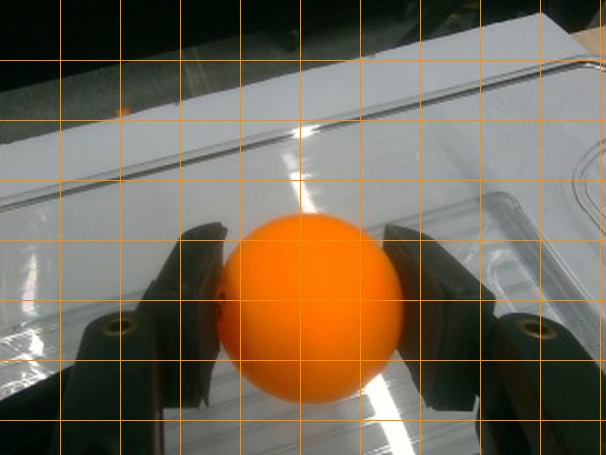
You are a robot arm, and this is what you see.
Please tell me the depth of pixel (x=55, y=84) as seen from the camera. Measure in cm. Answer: 117.7 centimetres
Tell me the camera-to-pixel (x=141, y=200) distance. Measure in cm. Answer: 19.7 centimetres
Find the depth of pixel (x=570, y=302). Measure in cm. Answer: 17.8 centimetres
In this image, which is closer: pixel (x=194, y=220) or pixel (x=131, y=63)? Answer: pixel (x=194, y=220)
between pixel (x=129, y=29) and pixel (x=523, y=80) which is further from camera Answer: pixel (x=129, y=29)
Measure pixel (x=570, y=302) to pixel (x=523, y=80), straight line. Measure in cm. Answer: 9.3 centimetres
